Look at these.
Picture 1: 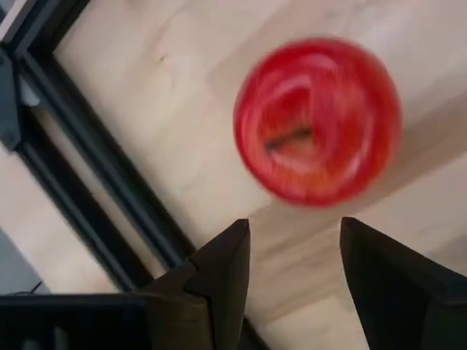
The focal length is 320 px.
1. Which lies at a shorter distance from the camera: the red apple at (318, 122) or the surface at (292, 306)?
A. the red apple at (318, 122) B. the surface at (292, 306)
A. the red apple at (318, 122)
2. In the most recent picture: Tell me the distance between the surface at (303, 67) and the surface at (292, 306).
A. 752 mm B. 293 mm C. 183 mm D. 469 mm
C. 183 mm
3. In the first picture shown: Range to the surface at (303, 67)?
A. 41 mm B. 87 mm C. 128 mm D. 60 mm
C. 128 mm
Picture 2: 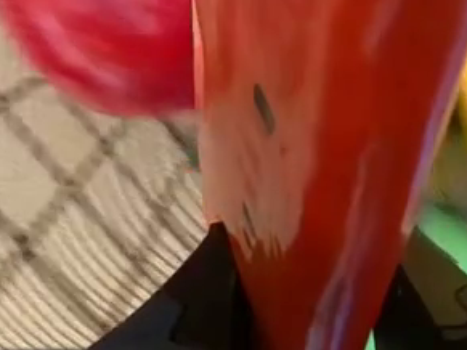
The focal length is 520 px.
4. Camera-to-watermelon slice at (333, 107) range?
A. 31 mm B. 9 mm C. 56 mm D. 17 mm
C. 56 mm
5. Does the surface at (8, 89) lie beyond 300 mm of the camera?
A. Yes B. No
B. No
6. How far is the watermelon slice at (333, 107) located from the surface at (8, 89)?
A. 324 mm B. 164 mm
B. 164 mm
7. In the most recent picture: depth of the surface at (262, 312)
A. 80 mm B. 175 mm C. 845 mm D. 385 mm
A. 80 mm
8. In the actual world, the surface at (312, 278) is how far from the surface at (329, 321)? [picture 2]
7 mm
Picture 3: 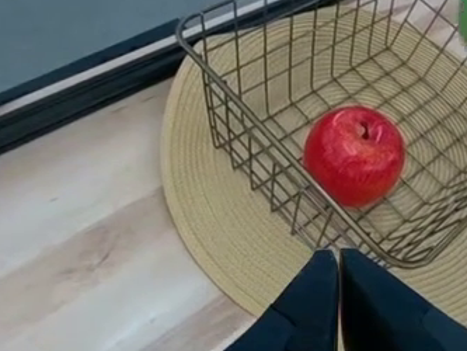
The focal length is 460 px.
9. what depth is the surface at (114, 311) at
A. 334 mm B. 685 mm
A. 334 mm
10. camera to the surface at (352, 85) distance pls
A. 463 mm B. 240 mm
A. 463 mm
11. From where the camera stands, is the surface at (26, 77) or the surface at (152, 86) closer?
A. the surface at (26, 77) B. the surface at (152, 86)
B. the surface at (152, 86)
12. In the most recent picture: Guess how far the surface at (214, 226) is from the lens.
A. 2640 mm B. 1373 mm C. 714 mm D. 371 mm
D. 371 mm
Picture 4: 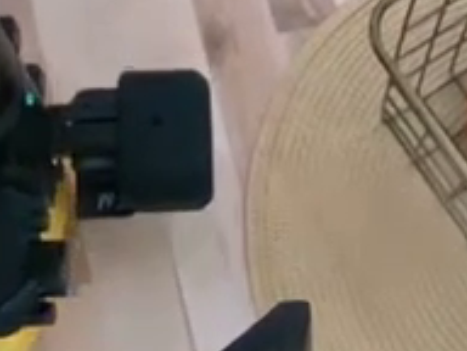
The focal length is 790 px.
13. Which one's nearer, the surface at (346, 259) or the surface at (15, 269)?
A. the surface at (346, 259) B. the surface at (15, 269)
B. the surface at (15, 269)
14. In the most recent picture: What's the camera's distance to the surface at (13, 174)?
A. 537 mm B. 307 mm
B. 307 mm
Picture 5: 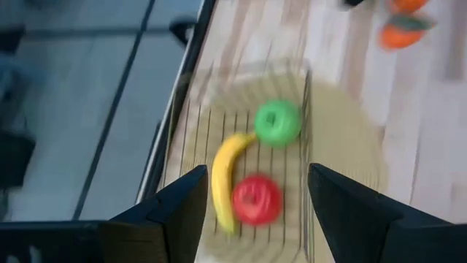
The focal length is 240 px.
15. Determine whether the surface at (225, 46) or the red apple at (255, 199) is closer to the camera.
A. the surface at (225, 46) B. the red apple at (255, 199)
B. the red apple at (255, 199)
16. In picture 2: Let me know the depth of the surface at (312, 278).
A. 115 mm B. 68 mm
B. 68 mm
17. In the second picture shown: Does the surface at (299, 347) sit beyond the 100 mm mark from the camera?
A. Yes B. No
B. No
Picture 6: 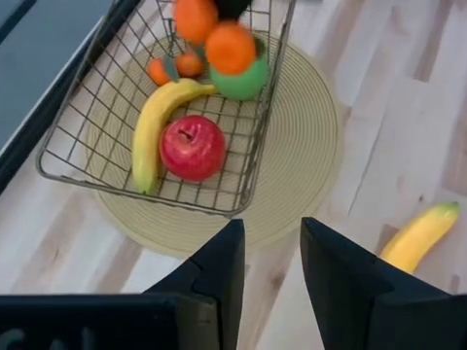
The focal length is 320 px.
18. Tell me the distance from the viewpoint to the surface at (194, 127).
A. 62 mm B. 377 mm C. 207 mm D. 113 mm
B. 377 mm
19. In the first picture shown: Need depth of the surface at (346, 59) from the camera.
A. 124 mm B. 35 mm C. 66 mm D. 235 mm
A. 124 mm
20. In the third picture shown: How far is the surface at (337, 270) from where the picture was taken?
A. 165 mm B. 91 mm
B. 91 mm
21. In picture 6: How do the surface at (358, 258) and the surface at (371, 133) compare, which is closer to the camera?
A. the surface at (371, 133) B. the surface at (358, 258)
B. the surface at (358, 258)
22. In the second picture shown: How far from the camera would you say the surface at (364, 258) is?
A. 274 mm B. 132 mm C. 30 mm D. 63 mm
D. 63 mm
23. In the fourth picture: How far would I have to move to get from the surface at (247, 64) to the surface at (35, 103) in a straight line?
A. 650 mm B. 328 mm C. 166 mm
C. 166 mm
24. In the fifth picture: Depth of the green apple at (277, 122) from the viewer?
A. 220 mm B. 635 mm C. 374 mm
C. 374 mm
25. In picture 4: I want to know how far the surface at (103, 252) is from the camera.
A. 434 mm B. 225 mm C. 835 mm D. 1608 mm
A. 434 mm
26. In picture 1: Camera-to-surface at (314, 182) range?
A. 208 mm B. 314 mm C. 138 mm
C. 138 mm
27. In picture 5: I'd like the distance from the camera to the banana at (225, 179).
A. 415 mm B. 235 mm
A. 415 mm
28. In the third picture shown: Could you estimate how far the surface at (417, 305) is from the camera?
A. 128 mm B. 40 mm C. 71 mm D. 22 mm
C. 71 mm
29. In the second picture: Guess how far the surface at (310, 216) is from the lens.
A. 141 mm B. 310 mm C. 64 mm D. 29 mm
C. 64 mm
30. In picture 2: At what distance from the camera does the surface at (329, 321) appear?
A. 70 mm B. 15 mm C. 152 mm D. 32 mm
A. 70 mm
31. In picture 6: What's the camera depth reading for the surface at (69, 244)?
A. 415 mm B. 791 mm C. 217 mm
A. 415 mm
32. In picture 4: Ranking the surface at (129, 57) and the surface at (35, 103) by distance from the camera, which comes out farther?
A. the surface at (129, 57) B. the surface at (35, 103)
A. the surface at (129, 57)
